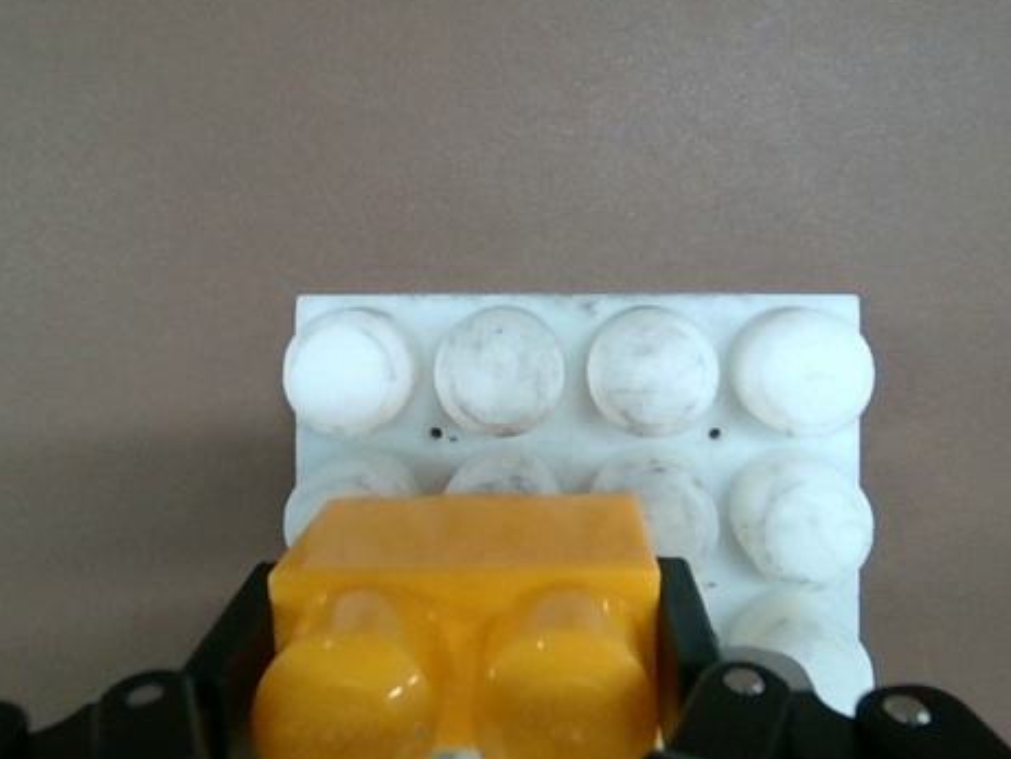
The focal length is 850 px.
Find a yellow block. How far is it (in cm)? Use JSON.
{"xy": [448, 621], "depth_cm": 13.3}
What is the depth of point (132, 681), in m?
0.11
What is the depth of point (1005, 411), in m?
0.20
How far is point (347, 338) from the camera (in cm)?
18.2
